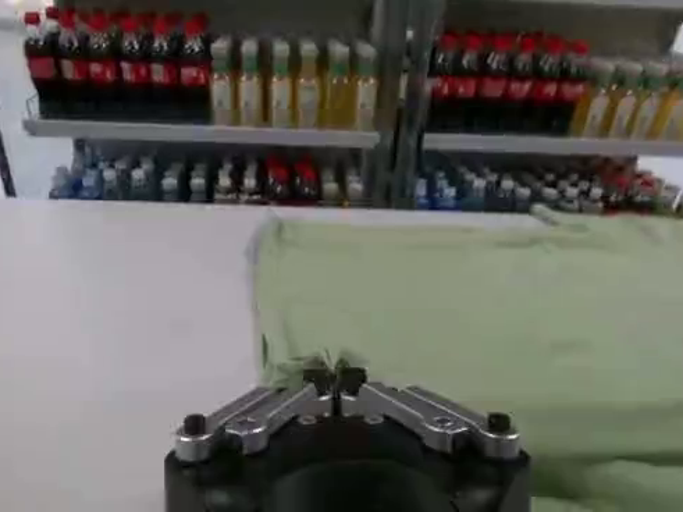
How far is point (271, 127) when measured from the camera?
3.869 feet

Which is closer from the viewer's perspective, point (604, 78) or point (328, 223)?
point (328, 223)

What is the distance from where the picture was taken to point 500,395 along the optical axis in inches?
11.37

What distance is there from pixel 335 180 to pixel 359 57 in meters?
0.340

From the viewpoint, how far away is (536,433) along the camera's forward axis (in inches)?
10.22

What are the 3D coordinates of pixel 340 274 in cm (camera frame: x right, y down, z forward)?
(-0.2, 1.7, 40.6)

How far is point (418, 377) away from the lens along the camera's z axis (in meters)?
0.295

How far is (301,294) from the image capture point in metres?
0.373

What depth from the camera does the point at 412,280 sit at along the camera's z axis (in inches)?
16.03

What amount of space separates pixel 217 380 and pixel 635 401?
0.257m

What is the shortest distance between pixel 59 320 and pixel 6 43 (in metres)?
1.592

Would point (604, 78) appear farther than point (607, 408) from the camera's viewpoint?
Yes

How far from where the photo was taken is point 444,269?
0.430m

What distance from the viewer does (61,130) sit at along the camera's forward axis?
42.52 inches

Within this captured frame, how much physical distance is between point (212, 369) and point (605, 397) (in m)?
0.245

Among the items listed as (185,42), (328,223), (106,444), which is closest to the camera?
(106,444)

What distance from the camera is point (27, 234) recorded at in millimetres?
416

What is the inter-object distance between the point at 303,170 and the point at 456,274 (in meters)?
0.903

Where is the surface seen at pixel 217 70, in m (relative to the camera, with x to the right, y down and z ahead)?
(-0.304, -0.454, 1.105)

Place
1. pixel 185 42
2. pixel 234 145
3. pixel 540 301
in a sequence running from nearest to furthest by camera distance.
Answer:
pixel 540 301, pixel 185 42, pixel 234 145

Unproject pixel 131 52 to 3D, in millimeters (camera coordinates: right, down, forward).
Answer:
(-499, -484, 1053)

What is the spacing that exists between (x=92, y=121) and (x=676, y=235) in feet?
3.797

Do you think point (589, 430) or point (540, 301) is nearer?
point (589, 430)
